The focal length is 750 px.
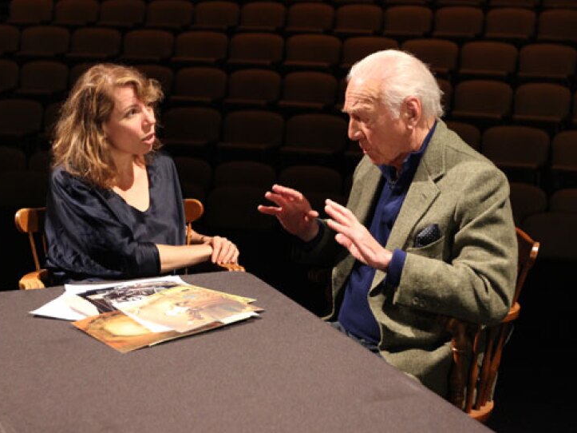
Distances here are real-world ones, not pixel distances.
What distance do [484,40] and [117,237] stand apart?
4.06 m

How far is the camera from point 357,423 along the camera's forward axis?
3.03ft

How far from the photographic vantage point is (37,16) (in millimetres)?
6054

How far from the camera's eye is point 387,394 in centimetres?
101

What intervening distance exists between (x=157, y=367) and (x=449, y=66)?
4210mm

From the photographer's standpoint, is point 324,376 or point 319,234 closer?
point 324,376

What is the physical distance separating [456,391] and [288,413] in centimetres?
60

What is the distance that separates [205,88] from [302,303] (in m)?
2.31

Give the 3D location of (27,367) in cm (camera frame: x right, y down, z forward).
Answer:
(-37, 21, 106)

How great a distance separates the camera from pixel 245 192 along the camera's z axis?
3.85m

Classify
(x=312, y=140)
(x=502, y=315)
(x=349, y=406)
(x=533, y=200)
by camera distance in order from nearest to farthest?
(x=349, y=406), (x=502, y=315), (x=533, y=200), (x=312, y=140)

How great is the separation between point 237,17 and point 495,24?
1892 millimetres

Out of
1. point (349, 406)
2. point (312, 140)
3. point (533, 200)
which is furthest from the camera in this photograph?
point (312, 140)

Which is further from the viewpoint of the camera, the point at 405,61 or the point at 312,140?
the point at 312,140

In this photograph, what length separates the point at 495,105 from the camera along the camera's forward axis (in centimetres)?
452

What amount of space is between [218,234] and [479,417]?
6.42ft

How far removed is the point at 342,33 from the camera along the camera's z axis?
5.38 meters

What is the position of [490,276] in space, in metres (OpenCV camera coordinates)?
(0.36, 0.11, 1.36)

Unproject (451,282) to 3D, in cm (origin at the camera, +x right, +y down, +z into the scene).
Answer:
(29, 12, 135)

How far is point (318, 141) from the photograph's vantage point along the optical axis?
4379 millimetres

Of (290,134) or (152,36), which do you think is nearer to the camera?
(290,134)

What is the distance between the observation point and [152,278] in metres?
1.49

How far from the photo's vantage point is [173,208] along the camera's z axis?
1.89 m
